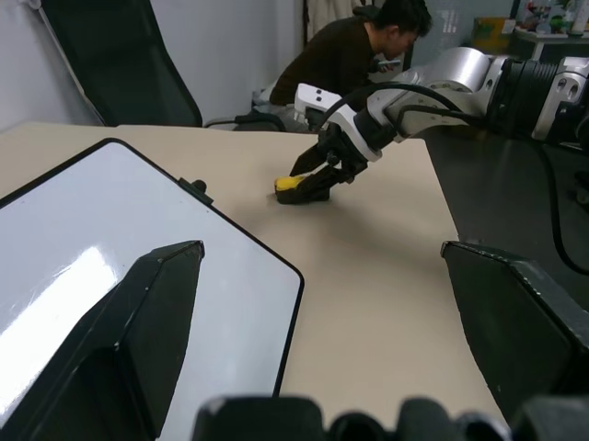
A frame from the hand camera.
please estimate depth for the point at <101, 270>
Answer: It's 8.4 in away.
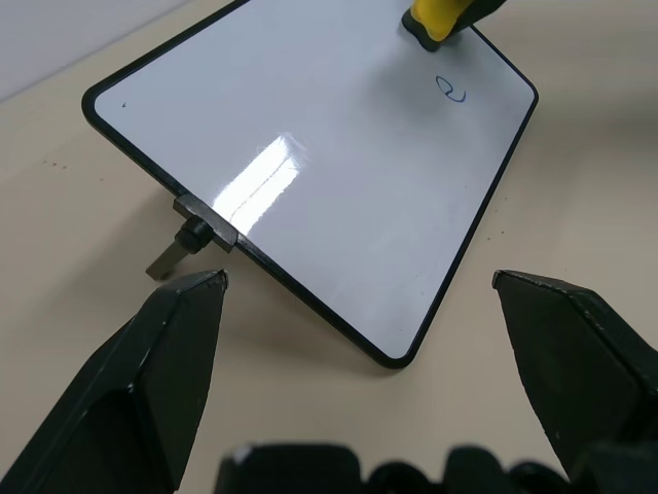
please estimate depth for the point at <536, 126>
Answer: It's 12.4 in away.
